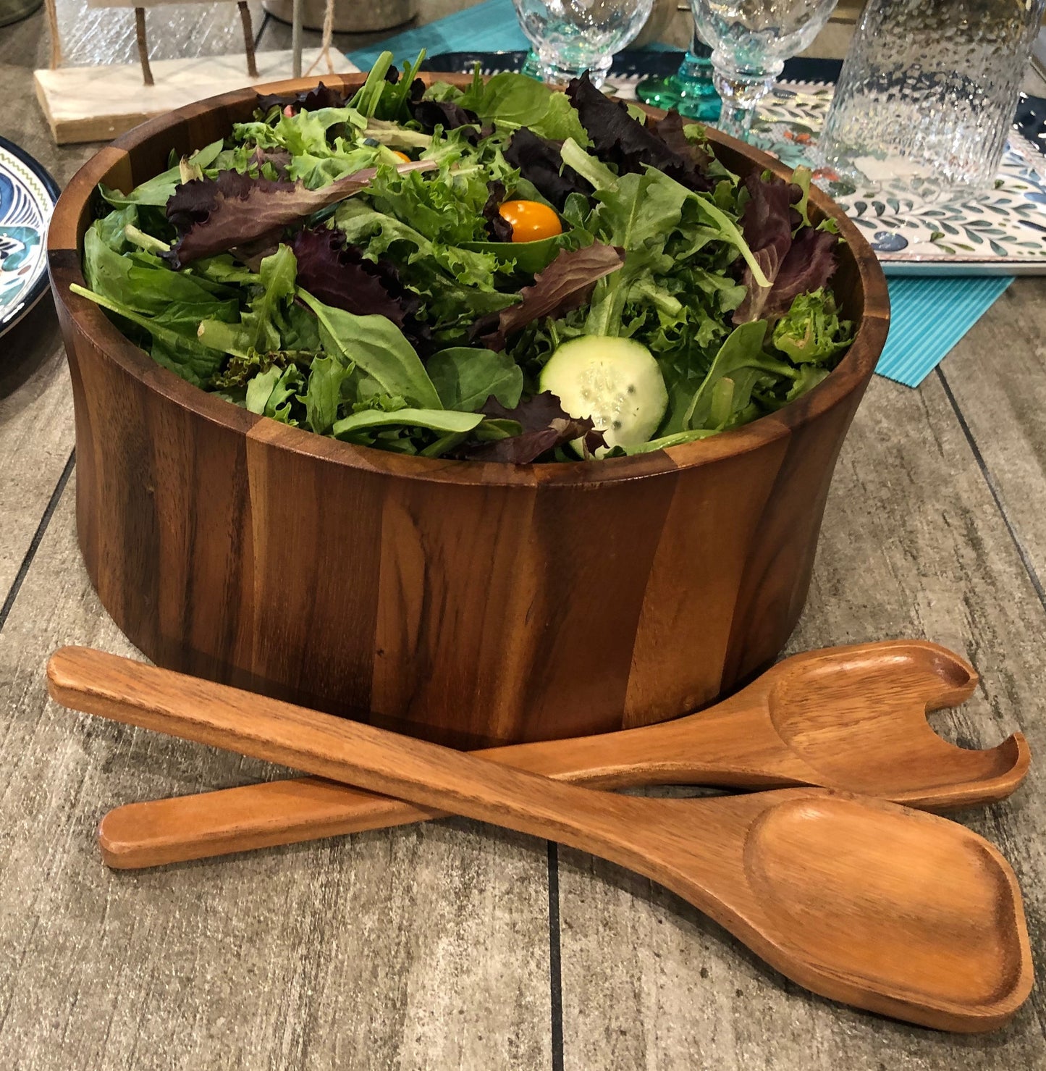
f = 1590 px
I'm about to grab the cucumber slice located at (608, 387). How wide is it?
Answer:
Best guess: 4.1 cm.
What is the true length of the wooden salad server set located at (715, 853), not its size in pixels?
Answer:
30.9 cm end to end.
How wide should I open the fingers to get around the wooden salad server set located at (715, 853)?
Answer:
Around 7.5 cm across.
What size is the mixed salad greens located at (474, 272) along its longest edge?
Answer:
Roughly 25.4 cm.
